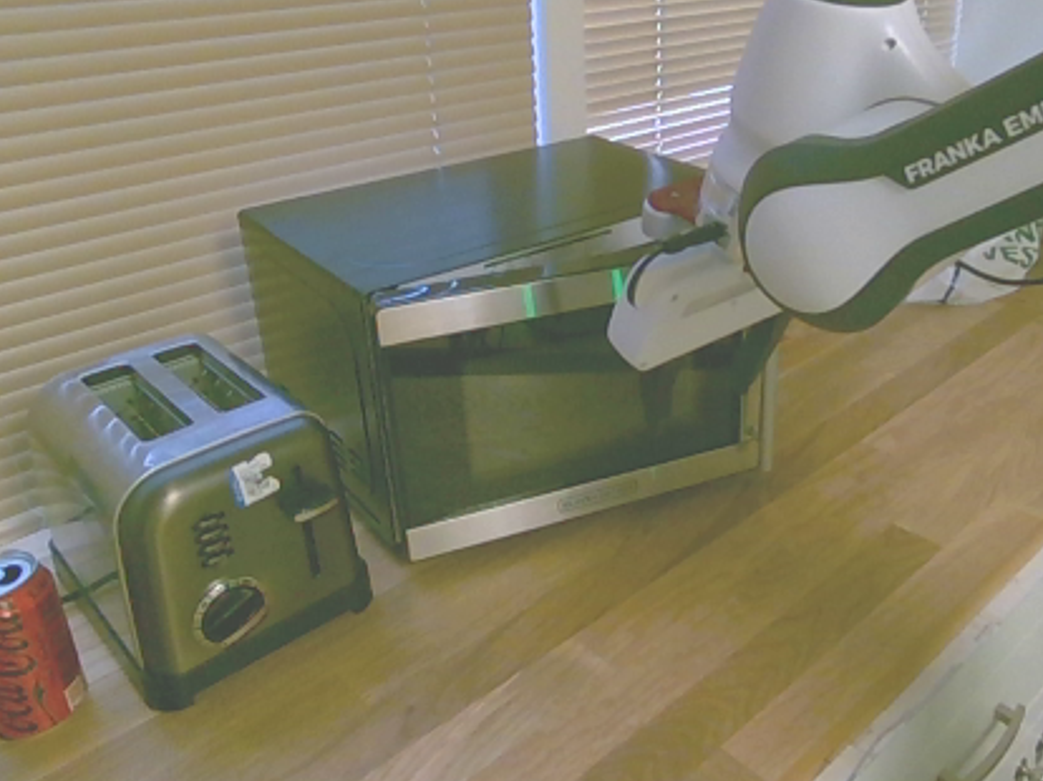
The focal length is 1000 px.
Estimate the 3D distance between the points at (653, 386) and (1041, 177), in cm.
35.6
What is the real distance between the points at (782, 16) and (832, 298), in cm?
16.6
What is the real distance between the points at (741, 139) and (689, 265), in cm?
8.5
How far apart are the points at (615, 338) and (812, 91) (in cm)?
20.2
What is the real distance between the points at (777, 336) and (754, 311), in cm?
7.2
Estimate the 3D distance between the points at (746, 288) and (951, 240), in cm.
24.0
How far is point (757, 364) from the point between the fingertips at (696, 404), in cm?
5.6
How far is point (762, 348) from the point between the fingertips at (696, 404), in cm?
6.7
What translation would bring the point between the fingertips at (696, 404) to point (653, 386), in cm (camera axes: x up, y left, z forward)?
1.8, 3.4, -6.2
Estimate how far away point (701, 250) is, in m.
0.623
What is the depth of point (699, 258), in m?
0.626
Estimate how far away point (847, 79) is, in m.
0.535
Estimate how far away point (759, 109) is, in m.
0.562
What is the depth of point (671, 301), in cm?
61.1
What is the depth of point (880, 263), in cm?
45.5
